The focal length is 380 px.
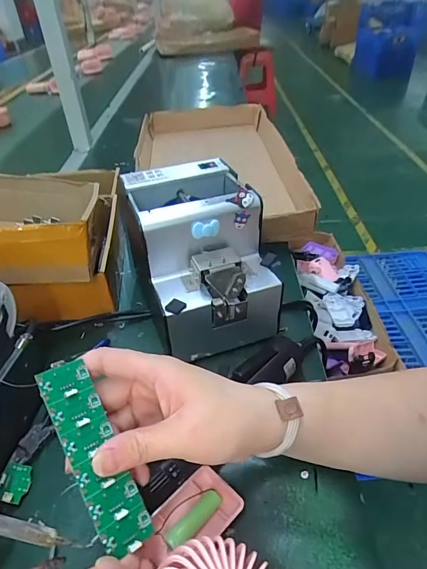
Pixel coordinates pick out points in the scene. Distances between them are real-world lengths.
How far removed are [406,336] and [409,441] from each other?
619mm

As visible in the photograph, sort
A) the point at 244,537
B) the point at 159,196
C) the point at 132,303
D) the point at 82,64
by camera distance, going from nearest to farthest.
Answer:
the point at 244,537
the point at 159,196
the point at 132,303
the point at 82,64

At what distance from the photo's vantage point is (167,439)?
0.754 feet

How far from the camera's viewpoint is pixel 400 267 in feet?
3.52

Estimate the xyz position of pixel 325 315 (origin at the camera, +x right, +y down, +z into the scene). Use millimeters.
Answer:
(248, 69, 851)

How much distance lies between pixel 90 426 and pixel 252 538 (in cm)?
15.3

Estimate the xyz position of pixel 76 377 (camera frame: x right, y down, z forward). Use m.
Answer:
(-0.088, 0.060, 0.242)

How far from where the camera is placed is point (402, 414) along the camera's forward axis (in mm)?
307

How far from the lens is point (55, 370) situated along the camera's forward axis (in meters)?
0.24

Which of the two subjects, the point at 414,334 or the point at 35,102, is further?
the point at 35,102

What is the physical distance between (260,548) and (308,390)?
0.12m

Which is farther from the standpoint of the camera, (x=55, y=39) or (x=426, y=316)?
(x=426, y=316)

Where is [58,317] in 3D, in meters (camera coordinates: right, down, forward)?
(-0.188, 0.041, 0.459)

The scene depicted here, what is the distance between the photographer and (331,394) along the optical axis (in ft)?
0.98

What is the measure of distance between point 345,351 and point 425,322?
0.895 ft

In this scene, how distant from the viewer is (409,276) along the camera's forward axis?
1.04m

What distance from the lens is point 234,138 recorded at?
40.87 inches

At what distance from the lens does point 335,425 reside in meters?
0.29

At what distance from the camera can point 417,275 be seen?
1.05 metres

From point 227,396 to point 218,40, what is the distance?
7.097 feet

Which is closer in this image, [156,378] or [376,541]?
[156,378]

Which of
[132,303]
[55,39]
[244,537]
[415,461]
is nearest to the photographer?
[244,537]

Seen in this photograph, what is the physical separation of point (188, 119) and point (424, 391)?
33.75 inches
